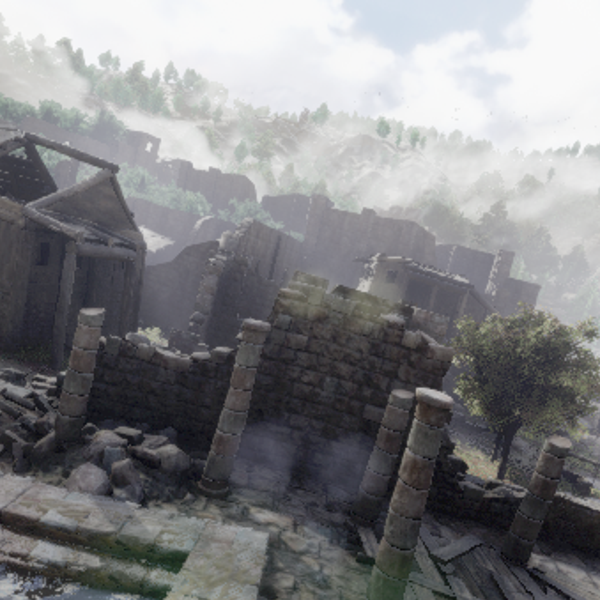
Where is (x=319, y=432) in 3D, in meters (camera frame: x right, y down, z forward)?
(0.52, 3.60, 14.78)

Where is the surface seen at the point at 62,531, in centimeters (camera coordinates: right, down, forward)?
(-397, 392, 925)

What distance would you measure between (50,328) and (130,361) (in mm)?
12131

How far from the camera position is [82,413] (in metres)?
12.5

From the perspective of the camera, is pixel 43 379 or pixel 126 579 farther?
pixel 43 379

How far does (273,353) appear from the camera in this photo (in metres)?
14.8

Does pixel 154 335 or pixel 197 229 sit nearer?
pixel 154 335

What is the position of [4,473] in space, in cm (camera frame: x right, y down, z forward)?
(-585, 349, 1116)

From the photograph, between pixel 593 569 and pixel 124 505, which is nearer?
pixel 124 505

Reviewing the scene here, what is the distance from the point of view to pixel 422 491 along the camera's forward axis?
851 cm

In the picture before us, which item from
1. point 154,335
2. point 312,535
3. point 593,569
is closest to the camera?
point 312,535

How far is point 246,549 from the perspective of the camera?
943cm

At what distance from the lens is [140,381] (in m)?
15.0

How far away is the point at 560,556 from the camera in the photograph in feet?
45.3

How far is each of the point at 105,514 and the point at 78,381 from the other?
3405 millimetres

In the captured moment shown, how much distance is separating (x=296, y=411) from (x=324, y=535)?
3.88 metres

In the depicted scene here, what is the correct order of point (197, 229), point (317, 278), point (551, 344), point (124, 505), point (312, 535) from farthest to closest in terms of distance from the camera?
point (197, 229), point (551, 344), point (317, 278), point (312, 535), point (124, 505)

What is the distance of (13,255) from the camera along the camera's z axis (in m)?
23.0

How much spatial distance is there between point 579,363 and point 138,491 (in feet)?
69.9

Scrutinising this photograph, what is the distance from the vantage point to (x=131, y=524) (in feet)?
31.6

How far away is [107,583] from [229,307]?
74.9ft

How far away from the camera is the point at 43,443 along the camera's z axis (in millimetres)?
11976

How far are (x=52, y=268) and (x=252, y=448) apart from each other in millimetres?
14264
